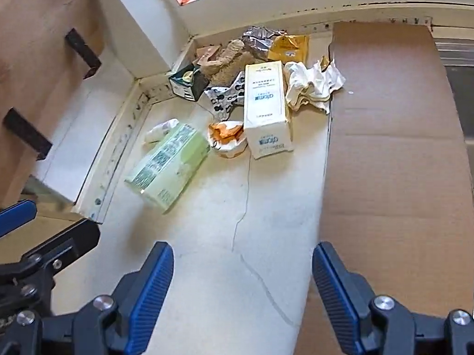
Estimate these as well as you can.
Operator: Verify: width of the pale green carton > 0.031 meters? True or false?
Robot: true
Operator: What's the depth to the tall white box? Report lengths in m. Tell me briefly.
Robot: It's 0.326 meters away.
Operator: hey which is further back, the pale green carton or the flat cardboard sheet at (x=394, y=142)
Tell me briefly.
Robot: I think the pale green carton.
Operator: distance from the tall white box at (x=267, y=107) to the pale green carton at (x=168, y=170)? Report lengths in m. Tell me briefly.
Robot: Best guess: 0.137 meters.
